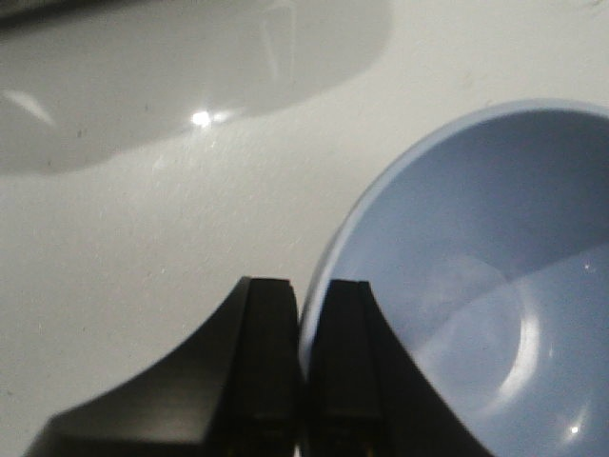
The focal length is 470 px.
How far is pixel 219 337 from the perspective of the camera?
0.088m

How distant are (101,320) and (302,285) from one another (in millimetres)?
107

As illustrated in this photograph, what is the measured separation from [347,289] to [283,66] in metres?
0.198

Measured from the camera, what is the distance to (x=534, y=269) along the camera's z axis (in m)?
0.167

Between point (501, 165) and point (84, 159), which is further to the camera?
point (84, 159)

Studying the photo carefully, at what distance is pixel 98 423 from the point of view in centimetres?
6.5

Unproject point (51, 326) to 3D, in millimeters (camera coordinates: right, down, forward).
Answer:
(-133, 63, 248)

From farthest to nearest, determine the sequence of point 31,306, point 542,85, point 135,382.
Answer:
point 542,85
point 31,306
point 135,382

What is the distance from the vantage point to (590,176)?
0.147 metres

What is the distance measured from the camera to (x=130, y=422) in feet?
0.215

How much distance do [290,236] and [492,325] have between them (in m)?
0.119

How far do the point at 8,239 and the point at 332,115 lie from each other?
19.3cm

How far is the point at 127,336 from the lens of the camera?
0.246 metres

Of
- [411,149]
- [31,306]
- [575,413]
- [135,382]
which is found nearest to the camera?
[135,382]

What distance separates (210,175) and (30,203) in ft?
0.330

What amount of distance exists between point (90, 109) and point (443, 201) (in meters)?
0.216

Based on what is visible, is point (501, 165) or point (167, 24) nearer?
point (501, 165)

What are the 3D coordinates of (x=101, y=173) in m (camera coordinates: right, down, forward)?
(-0.115, -0.019, 0.265)

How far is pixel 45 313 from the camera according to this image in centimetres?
24.9

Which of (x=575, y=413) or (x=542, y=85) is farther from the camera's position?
(x=542, y=85)

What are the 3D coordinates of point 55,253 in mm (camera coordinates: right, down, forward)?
(-136, 25, 256)

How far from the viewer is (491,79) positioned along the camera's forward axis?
275mm

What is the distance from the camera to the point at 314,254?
254 mm
